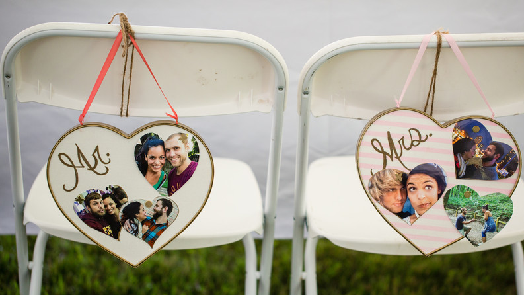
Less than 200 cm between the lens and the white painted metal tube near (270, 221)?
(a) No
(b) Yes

(b) Yes

